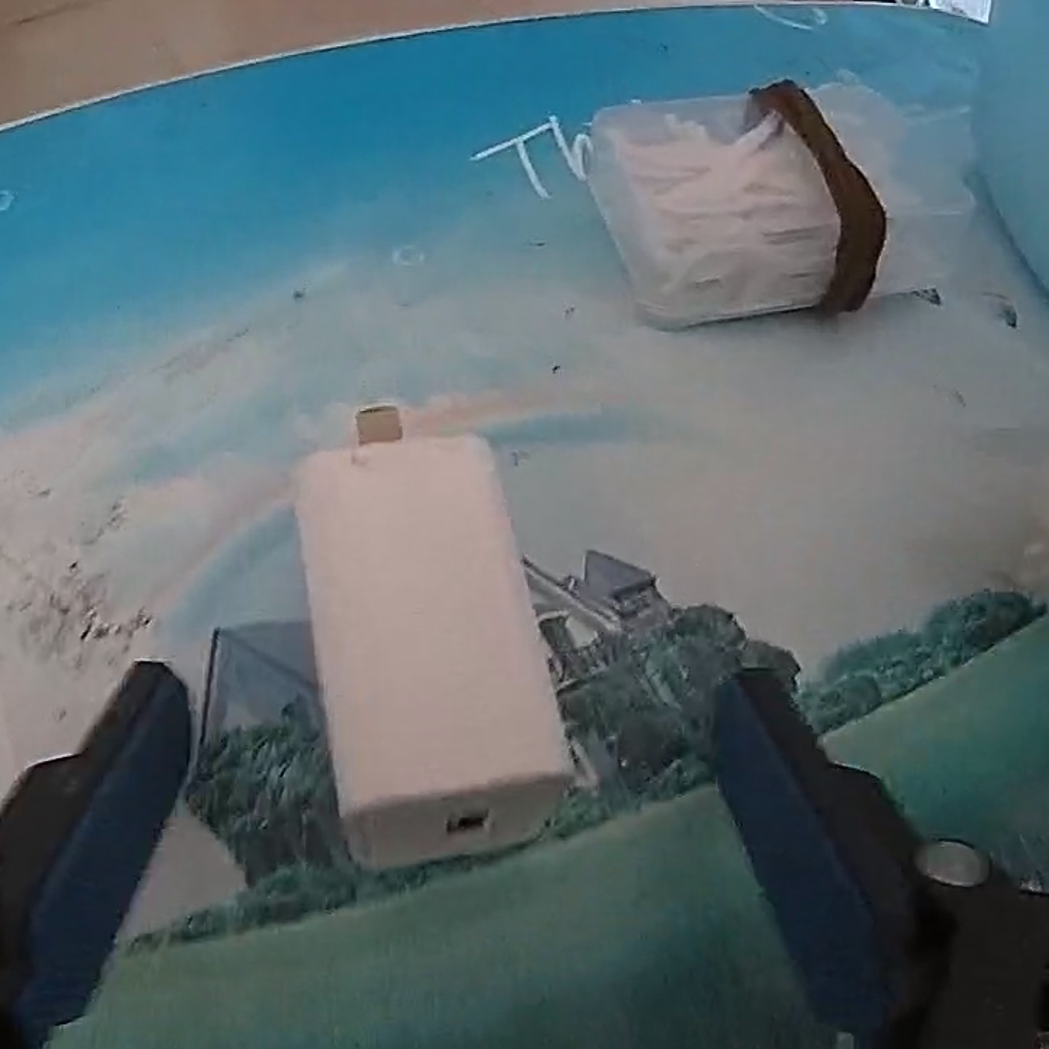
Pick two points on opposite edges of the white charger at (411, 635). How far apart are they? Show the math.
Actual size ≈ 2.5 cm
Edge pixels: (314, 653), (534, 613)
Apparent size = √((534 − 314)² + (653 − 613)²) = 224 px
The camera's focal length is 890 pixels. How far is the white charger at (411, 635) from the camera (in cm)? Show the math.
Depth = focal length × actual size ÷ apparent size = 890 × 2.5 ÷ 224 = 9.9 cm
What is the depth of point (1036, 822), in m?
0.111
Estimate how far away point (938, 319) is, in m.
0.183
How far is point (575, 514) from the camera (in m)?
0.146
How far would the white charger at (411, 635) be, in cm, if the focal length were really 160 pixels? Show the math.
Depth = focal length × actual size ÷ apparent size = 160 × 2.5 ÷ 224 = 1.8 cm
